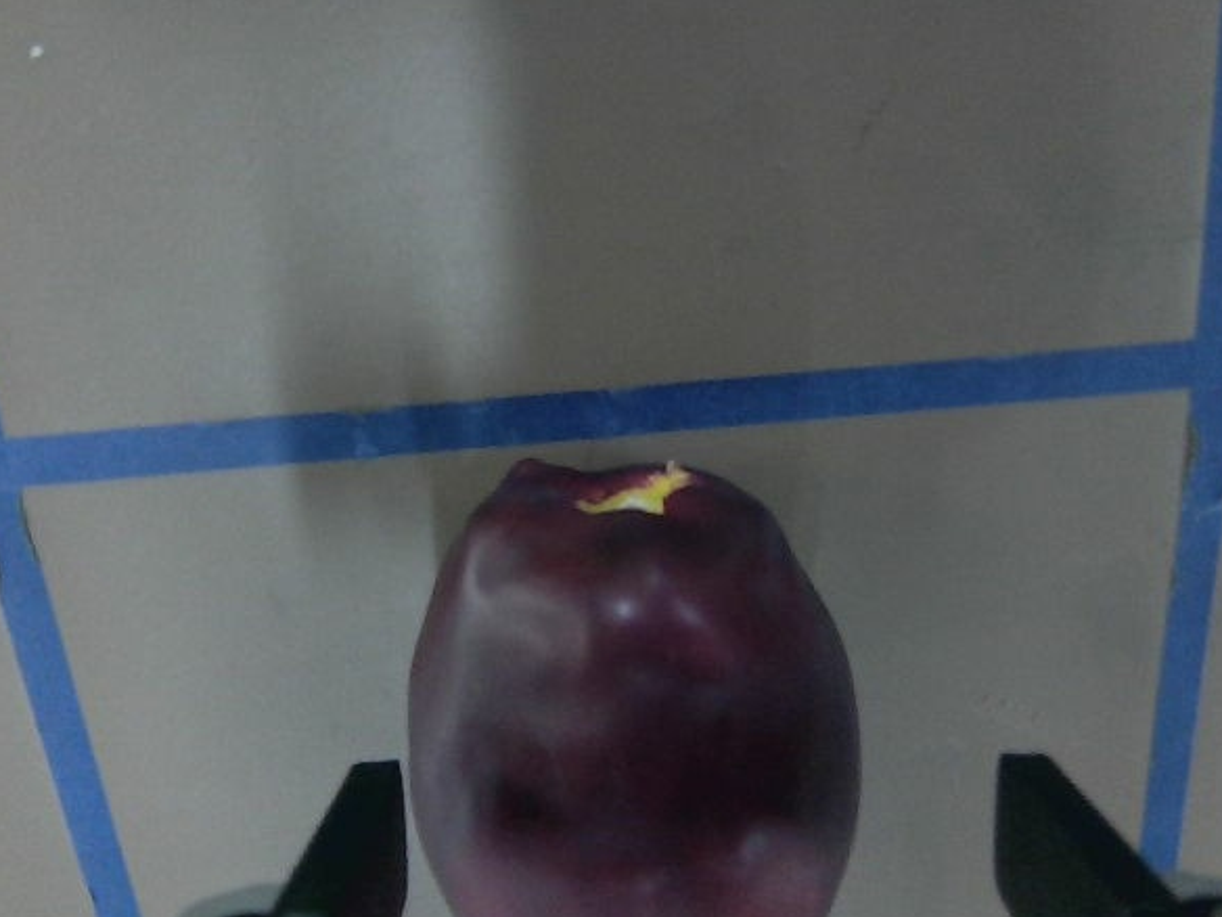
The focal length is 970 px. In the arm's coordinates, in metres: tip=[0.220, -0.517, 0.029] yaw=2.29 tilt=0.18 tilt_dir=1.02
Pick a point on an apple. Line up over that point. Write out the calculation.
Apple: pixel (635, 731)
Going straight down, the gripper lands at: (694, 778)
Offset right in the picture ≈ -0.011 m
Offset up in the picture ≈ 0.013 m
Picture right, in the arm's axes = (cos(yaw), sin(yaw)) = (cos(2.29), sin(2.29)) = (-0.659, 0.752)
Picture up, in the arm's axes = (-sin(yaw), cos(yaw)) = (-0.752, -0.659)
Move = offset right * picture right + offset up * picture up = -0.011 * (-0.659, 0.752) + 0.013 * (-0.752, -0.659) = (-0.003, -0.017) m
New position = tip + move = (0.220, -0.517) + (-0.003, -0.017) = (0.217, -0.534) m
Distance to move = sqrt((-0.003)^2 + (-0.017)^2) = 0.017 m
Lined up before the move (within 0.02 m)? 0.017 < 0.02, so yes
